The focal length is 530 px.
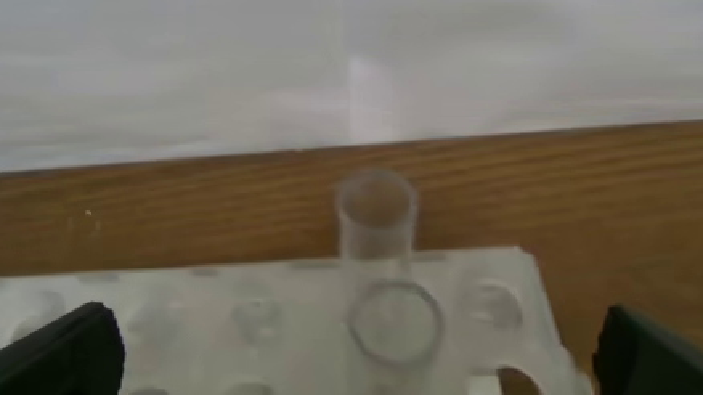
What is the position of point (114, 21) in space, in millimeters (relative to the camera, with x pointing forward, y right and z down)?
(247, -113, -84)

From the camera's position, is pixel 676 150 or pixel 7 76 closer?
pixel 7 76

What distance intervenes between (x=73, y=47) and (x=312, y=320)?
0.183 metres

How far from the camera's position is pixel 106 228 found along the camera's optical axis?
0.939 ft

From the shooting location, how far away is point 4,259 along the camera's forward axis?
27.7 cm

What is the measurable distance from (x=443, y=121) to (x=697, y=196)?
0.141 meters

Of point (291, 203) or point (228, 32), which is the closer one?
point (228, 32)

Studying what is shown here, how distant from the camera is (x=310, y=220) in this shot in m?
0.281

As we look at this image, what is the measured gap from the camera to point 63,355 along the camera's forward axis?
0.083 meters

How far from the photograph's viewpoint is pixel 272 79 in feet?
0.912

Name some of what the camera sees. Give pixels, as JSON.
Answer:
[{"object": "rack", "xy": [167, 349]}]

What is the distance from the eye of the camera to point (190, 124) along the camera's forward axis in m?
0.298

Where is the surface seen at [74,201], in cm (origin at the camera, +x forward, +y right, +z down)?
(30.0, -15.8, 0.2)

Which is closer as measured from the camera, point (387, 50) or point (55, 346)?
point (55, 346)

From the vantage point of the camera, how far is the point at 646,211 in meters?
0.273

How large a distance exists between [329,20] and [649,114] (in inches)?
7.97

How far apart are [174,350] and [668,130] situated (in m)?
0.297

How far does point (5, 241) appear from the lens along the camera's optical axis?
0.284m
